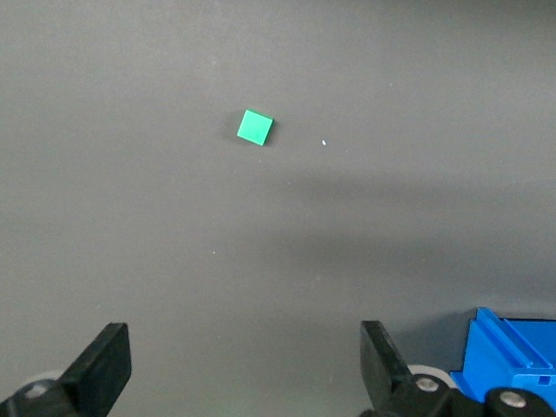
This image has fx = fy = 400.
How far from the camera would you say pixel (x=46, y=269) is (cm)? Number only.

60.2

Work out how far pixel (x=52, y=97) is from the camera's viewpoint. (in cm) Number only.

52.6

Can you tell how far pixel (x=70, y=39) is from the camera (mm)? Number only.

503

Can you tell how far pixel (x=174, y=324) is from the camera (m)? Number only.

0.627

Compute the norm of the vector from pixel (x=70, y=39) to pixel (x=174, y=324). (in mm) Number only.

435

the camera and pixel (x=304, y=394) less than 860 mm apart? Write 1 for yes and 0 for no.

1

